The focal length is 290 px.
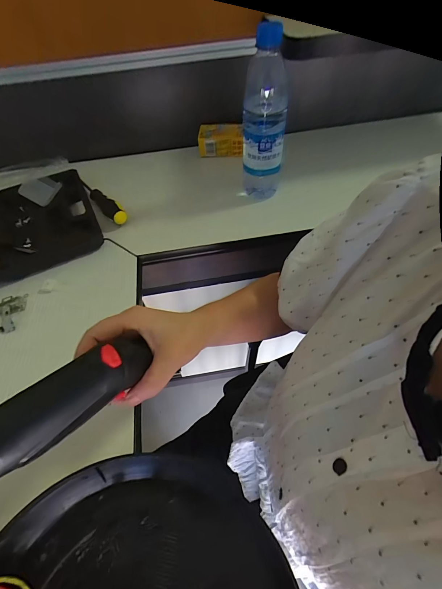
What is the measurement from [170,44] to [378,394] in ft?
1.865

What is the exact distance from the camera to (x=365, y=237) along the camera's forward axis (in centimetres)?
24.0

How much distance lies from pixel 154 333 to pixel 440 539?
21.6cm

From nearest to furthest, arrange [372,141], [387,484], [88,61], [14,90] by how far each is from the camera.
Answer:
[387,484], [88,61], [14,90], [372,141]

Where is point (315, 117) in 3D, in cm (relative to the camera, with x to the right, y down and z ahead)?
(18.4, -34.5, 55.8)

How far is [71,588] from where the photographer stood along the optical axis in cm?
22.9

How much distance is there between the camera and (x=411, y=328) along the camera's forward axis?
0.198 m

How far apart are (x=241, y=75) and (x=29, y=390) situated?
2.110 ft

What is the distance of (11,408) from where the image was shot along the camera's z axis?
7.20 inches

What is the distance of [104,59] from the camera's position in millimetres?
452

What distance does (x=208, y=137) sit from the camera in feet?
1.809

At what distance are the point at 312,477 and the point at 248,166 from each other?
414 mm

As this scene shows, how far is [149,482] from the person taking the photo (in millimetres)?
267

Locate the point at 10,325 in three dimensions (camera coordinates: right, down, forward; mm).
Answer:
(-278, 41, 378)

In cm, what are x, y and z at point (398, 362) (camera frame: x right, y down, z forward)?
(12.7, 4.9, 20.5)

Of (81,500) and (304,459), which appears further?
(81,500)

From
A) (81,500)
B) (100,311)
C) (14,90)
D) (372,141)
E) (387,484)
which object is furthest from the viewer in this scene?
(372,141)

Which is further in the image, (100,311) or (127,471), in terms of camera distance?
(100,311)

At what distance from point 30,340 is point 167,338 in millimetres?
243

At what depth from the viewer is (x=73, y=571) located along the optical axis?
0.233 metres

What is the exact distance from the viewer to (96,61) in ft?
1.491

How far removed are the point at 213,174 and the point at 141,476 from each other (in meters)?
0.552

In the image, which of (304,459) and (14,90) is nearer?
(304,459)
